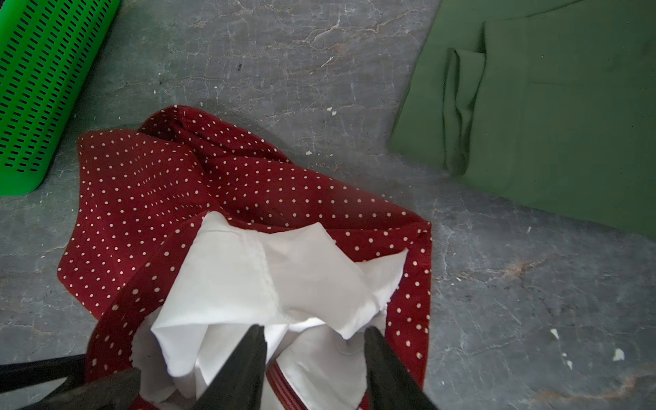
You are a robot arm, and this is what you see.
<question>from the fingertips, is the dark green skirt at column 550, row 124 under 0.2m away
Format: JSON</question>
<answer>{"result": false}</answer>
